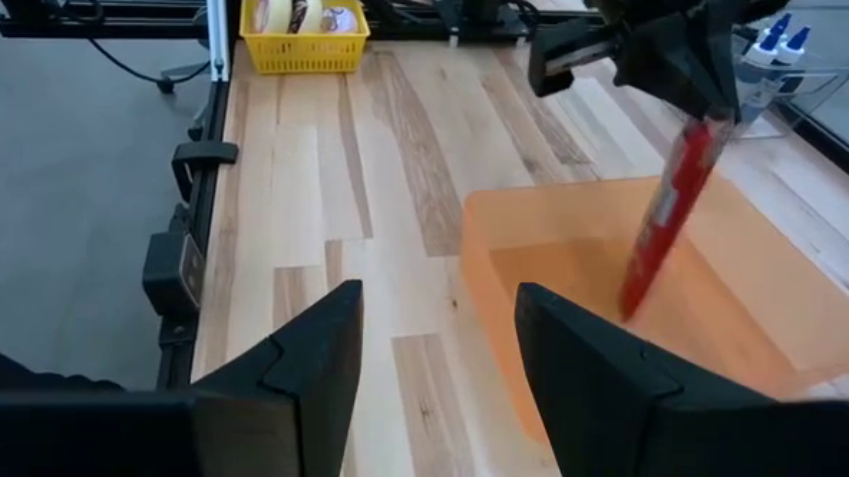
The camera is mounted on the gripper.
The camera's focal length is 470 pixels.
Give the lateral move that would center the gripper on the red food packet located at (663, 219). A rough figure will do. Answer: Right by 17 centimeters
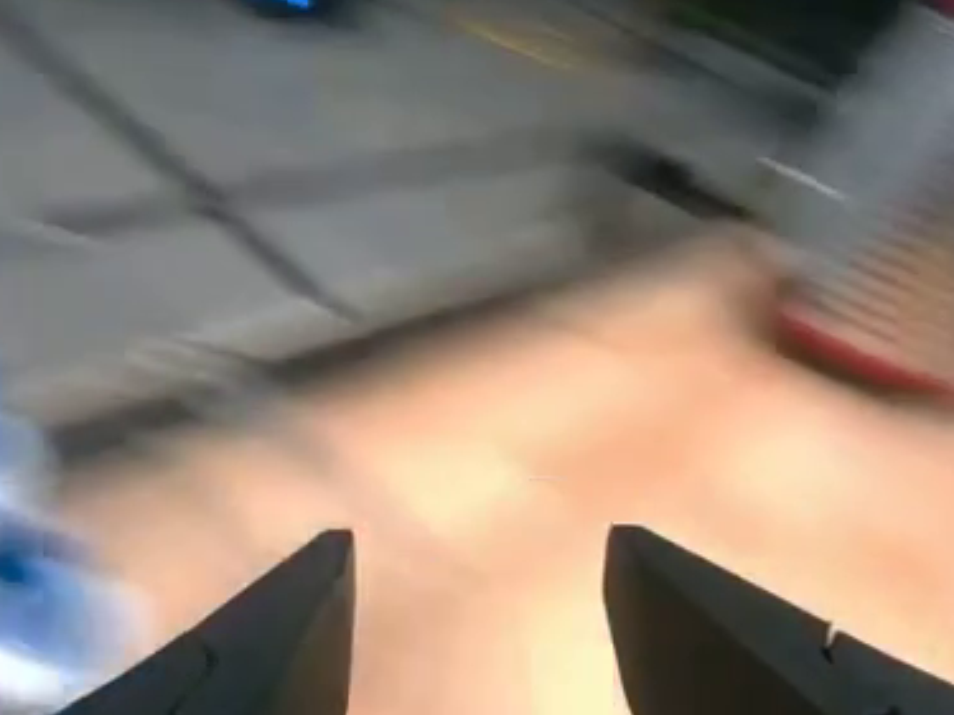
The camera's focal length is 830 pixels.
Give the lateral move that would center the gripper on the grater located at (942, 232). A rough figure will do. Answer: Right by 28 centimeters
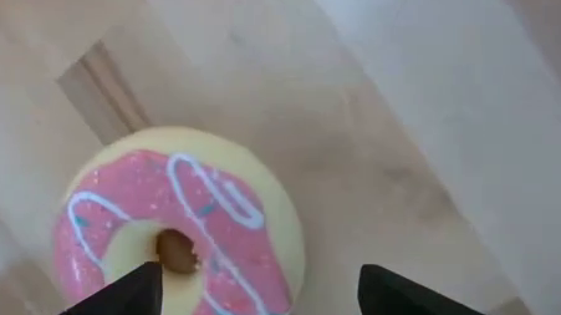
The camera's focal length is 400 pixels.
Give the lateral move that would center the gripper on the pink-iced doughnut located at (177, 248). A rough figure will do. Answer: Left by 3 centimeters
